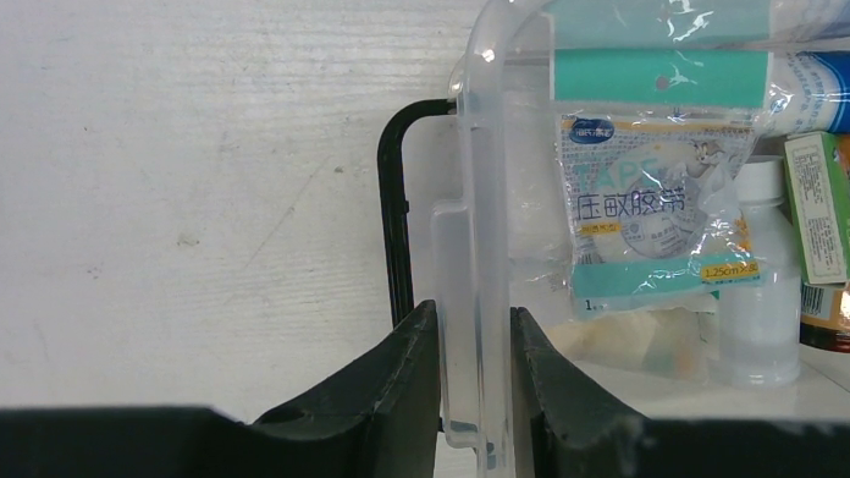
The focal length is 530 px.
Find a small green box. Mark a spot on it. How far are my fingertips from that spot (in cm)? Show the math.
Where the fingertips would meet: at (475, 316), depth ≈ 14.9 cm
Small green box: at (826, 215), depth ≈ 20.6 cm
Ahead = object depth − fingertip depth = 20.6 − 14.9 = 5.7 cm
Right of the fingertips ≈ 13.6 cm
Down from the fingertips ≈ -3.3 cm
Distance = √(ahead² + right² + down²) = √(5.7² + 13.6² + (-3.3)²) = 15.1 cm
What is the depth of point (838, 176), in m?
0.20
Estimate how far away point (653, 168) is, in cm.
19.8
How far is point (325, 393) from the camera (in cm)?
8.5
